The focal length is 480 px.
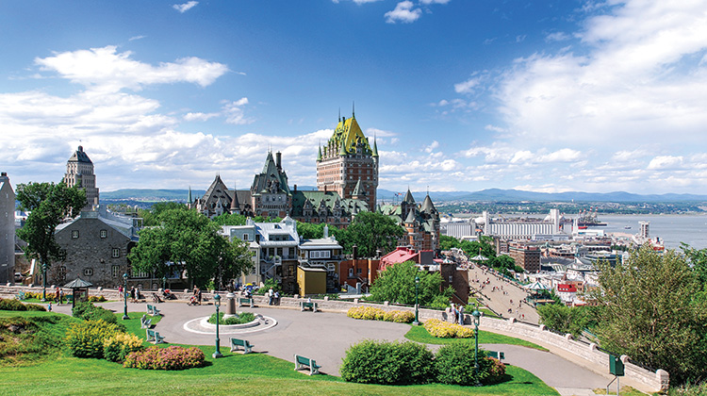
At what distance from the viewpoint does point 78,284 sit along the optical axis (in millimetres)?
31375

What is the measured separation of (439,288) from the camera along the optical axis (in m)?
48.7

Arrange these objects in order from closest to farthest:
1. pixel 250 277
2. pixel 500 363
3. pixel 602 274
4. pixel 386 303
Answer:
1. pixel 500 363
2. pixel 602 274
3. pixel 386 303
4. pixel 250 277

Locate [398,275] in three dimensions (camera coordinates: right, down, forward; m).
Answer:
(4.23, 7.35, 45.69)

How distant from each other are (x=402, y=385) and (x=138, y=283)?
38.6 metres

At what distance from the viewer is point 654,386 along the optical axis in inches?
778

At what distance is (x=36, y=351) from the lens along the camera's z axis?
20469mm

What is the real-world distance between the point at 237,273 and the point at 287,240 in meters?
15.2

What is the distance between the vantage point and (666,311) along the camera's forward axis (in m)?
24.2

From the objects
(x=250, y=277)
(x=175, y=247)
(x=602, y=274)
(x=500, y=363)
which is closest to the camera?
(x=500, y=363)

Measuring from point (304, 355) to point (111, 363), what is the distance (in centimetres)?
843

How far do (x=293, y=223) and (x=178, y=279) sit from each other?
20.7 metres

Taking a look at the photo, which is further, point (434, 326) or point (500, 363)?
point (434, 326)

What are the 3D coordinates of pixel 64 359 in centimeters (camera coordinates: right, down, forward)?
(-1228, 687, 2055)

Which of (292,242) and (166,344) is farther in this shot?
(292,242)

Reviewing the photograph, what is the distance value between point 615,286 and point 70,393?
26141 mm

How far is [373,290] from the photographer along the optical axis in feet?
157

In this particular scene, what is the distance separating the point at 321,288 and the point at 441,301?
17035mm

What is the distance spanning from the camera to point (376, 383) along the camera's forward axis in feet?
63.4

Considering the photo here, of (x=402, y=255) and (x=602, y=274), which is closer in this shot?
(x=602, y=274)

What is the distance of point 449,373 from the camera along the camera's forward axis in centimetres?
1983

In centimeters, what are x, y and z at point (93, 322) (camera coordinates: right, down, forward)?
(-1262, 607, 2348)

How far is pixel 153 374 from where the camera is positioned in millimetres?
18578
